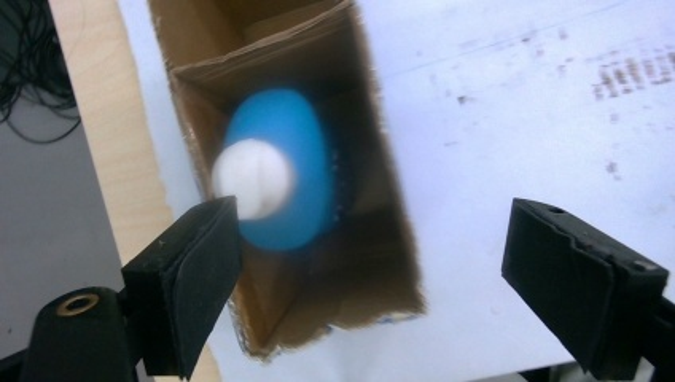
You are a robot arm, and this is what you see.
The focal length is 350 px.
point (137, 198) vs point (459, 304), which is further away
point (137, 198)
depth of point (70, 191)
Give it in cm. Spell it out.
one hundred twelve centimetres
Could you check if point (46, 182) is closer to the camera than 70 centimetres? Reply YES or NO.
NO
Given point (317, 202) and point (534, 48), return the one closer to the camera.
point (317, 202)
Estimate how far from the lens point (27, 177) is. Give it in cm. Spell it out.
one hundred fourteen centimetres
